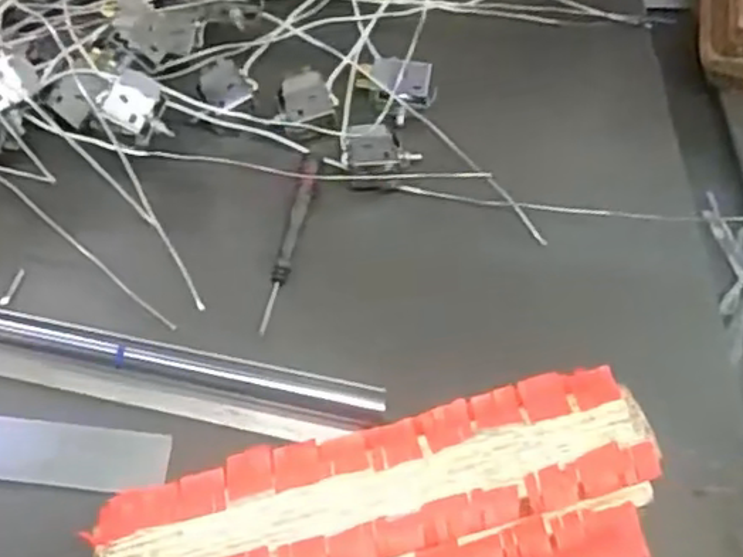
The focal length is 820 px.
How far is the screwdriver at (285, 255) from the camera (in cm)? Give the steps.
Edges: (316, 153), (265, 334)
Physical span parallel to the image plane ≈ 13.0 cm
Span in pixels = √((316 − 265)² + (334 − 153)²) = 188 px
Depth = focal length × physical span ÷ span in pixels = 820 × 13.0 ÷ 188 = 56.7 cm
